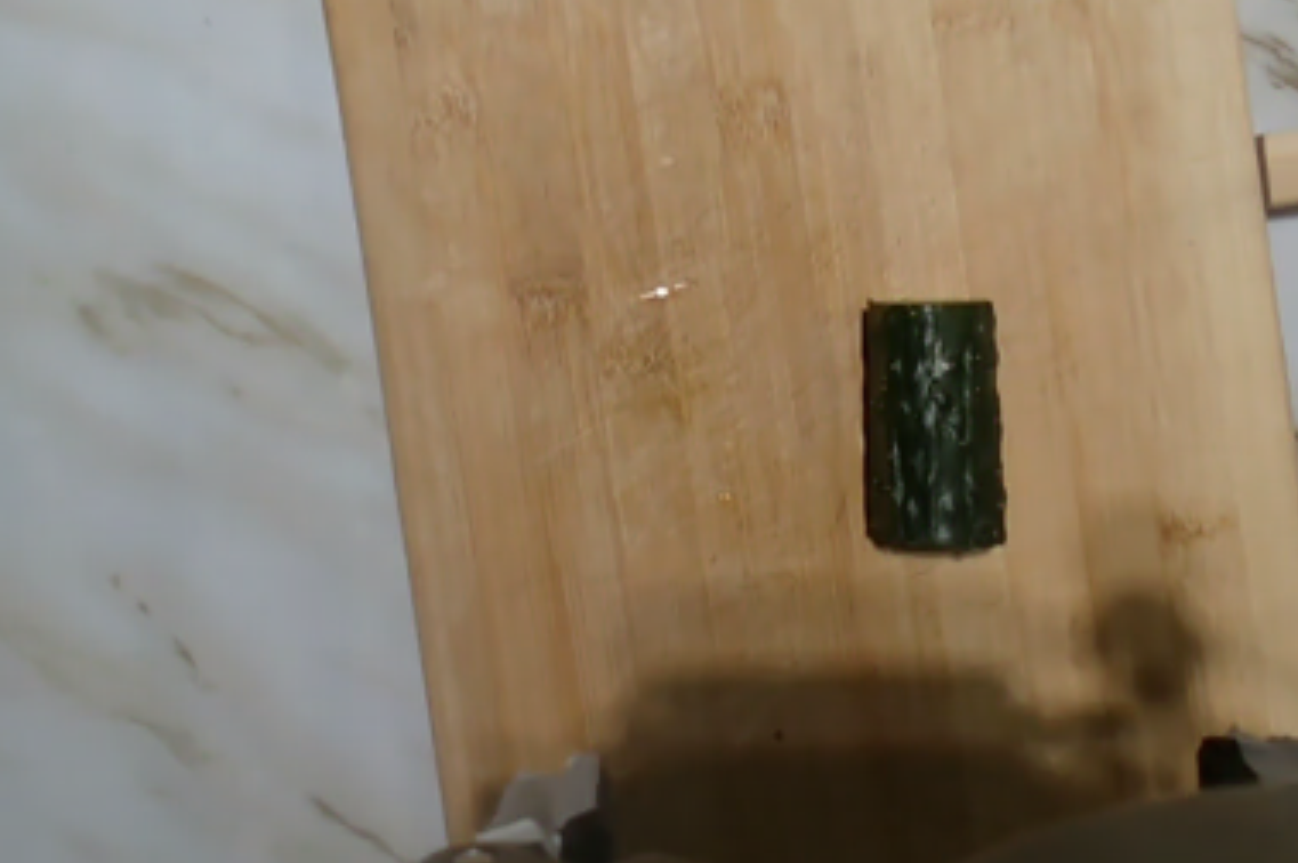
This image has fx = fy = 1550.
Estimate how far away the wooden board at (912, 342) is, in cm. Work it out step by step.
Physical size ≈ 23.3 cm
Edges: (393, 415), (1271, 293)
Size in pixels = √((1271 − 393)² + (415 − 293)²) = 886 px
Distance from the camera = focal length × physical size ÷ size in pixels = 1550 × 23.3 ÷ 886 = 40.8 cm
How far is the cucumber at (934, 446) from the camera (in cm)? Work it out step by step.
Physical size ≈ 6.0 cm
Edges: (934, 303), (934, 549)
Size in pixels = 549 − 303 = 246 px
Distance from the camera = focal length × physical size ÷ size in pixels = 1550 × 6.0 ÷ 246 = 37.8 cm
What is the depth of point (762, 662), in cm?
41.2
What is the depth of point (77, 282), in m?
0.43
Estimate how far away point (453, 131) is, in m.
0.41
